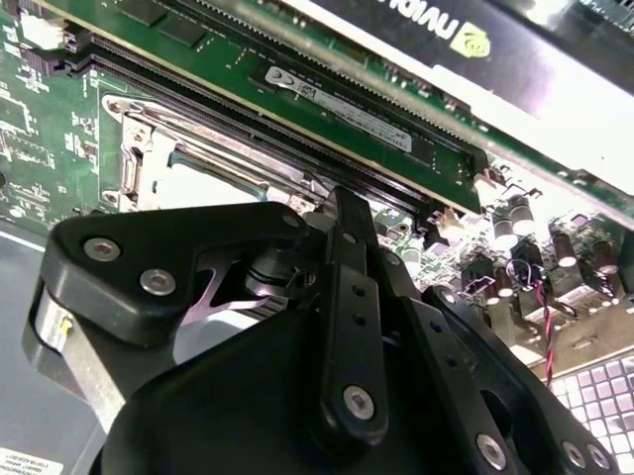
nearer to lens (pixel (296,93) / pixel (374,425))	pixel (374,425)
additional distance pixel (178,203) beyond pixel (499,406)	0.081 meters
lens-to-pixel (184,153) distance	0.157 meters
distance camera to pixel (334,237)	0.119 meters
